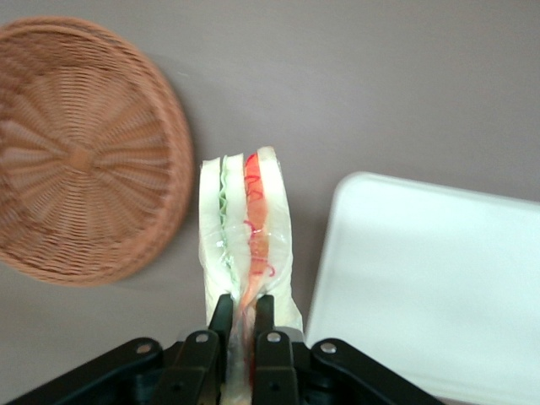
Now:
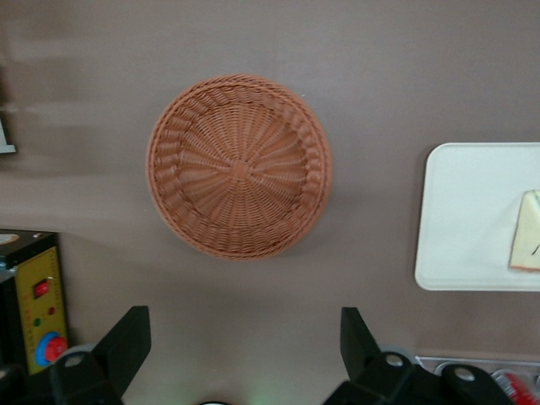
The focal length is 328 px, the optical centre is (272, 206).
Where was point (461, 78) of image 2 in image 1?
[396, 91]
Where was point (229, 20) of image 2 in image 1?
out of view
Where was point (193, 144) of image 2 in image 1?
[26, 113]
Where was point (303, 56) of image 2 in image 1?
[189, 23]
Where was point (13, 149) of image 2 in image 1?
out of view
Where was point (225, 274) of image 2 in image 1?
[52, 298]
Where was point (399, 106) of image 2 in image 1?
[309, 114]
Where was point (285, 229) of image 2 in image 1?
[125, 251]
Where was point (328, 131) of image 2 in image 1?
[211, 129]
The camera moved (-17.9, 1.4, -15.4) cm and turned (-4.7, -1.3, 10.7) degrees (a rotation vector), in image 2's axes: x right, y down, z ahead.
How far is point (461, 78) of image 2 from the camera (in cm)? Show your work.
Same point in image 1: (396, 91)
Lens distortion: small
Without the rotation = (396, 91) rotated by (4.7, 1.3, -10.7) degrees = (382, 36)
Parallax in x = 382 − 461 = -79 px
Pixels from centre = 382 − 272 = 110 px
Depth = (focal length × move right − pixels from centre × move ahead) ÷ parallax = (328 × (-17.9) − 110 × (-15.4)) ÷ (-79) = (-5871.2 − (-1694)) ÷ (-79) = -4177.2 ÷ (-79) = 52.9 cm
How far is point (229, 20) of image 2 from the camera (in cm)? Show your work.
Same point in image 1: out of view, so can't triangulate
Depth ≈ 51.3 cm
